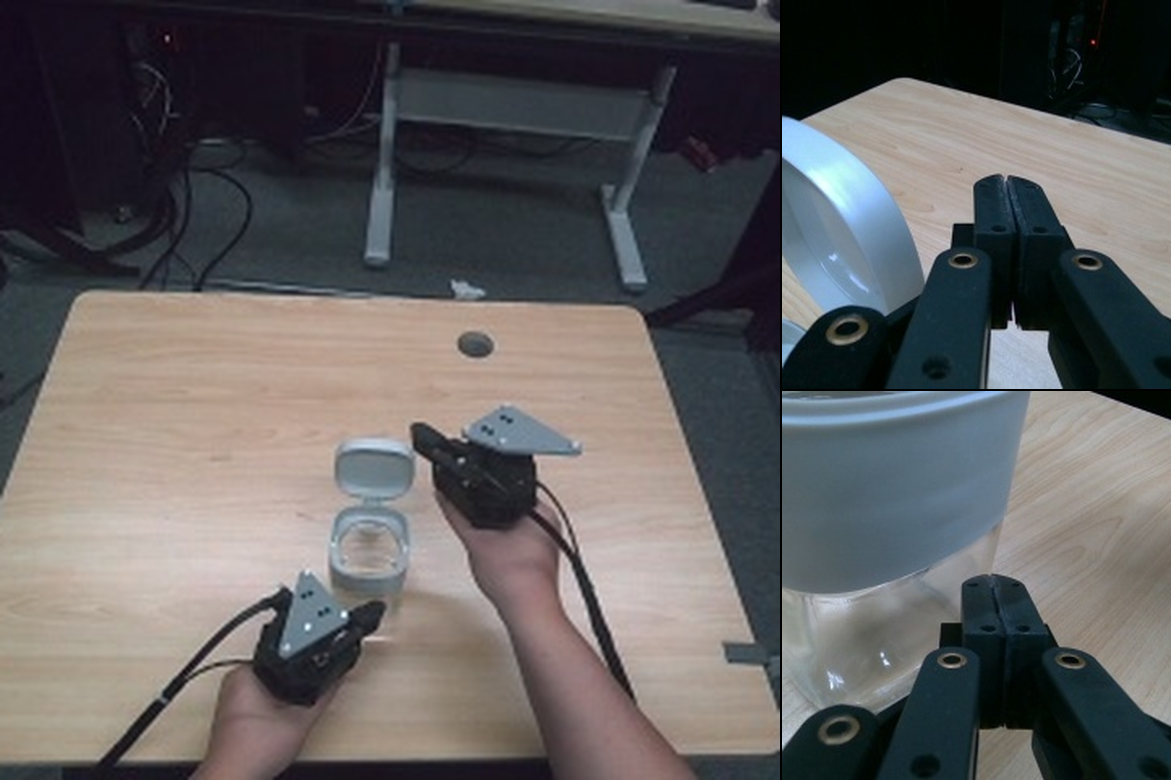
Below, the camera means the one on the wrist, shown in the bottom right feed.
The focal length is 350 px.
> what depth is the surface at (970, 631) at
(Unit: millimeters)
About 83 millimeters
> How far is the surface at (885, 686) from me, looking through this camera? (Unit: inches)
About 7.0 inches
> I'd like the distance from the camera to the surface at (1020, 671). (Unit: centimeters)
About 8.3 centimeters
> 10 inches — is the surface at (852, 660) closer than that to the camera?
Yes
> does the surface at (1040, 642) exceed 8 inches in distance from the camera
No
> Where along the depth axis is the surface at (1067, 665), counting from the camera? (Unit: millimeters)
About 73 millimeters
